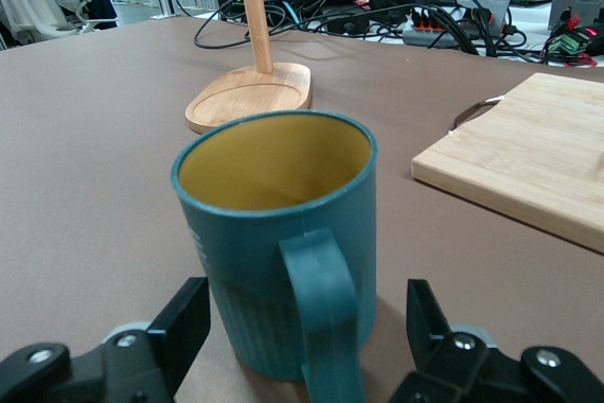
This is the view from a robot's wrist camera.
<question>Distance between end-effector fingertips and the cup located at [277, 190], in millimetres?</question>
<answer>64 millimetres.</answer>
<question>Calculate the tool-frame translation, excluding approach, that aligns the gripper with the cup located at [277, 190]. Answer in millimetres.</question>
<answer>Left by 18 millimetres; up by 39 millimetres.</answer>
